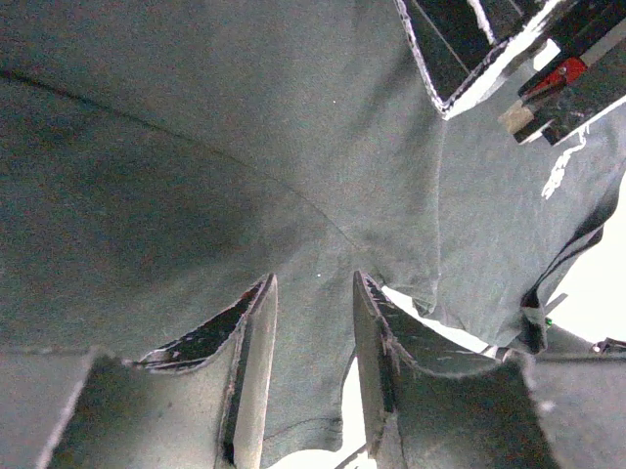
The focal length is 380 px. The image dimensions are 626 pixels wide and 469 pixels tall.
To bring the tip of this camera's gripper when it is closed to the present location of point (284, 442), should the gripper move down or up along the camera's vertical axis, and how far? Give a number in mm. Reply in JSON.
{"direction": "down", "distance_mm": 97}

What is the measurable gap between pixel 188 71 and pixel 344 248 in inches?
4.24

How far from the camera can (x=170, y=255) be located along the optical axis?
0.13 metres

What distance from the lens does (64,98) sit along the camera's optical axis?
0.10 meters

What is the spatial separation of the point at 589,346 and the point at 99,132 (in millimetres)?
531

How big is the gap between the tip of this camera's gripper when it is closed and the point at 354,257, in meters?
0.05

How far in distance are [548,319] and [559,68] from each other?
0.46 m

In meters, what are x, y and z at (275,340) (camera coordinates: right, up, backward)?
(-0.020, -0.049, -0.180)

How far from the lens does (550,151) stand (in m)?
0.32

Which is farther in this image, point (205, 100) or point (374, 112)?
point (374, 112)

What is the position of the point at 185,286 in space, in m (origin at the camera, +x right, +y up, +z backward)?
(-0.048, -0.018, -0.139)

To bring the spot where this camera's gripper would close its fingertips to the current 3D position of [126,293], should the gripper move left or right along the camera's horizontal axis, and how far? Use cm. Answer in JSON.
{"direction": "left", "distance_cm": 6.1}

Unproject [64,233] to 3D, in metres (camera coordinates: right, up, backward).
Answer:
(-0.071, 0.001, -0.106)

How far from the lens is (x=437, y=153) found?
204mm

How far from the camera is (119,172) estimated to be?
0.11m

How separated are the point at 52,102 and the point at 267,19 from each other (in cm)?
6.8

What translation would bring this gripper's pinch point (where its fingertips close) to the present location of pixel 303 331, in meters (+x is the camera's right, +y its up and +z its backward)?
(-0.006, -0.029, -0.042)

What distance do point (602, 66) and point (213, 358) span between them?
0.362ft

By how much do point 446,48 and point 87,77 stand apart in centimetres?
10.1

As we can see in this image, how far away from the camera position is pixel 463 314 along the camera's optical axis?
0.32 metres

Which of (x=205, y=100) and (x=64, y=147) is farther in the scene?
(x=205, y=100)

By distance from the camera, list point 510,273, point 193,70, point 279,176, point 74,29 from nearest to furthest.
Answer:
1. point 74,29
2. point 193,70
3. point 279,176
4. point 510,273

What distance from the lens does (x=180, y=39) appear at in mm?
108

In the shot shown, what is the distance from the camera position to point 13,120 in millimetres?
90

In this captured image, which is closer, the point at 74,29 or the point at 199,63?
the point at 74,29

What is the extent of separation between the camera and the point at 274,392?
0.19 meters

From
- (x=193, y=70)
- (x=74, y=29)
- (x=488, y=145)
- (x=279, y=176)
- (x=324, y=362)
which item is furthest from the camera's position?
(x=488, y=145)
